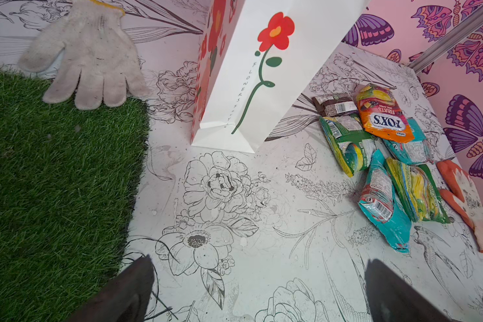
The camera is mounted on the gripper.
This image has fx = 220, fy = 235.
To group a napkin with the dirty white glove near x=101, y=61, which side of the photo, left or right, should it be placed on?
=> left
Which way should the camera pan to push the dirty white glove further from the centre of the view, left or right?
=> right
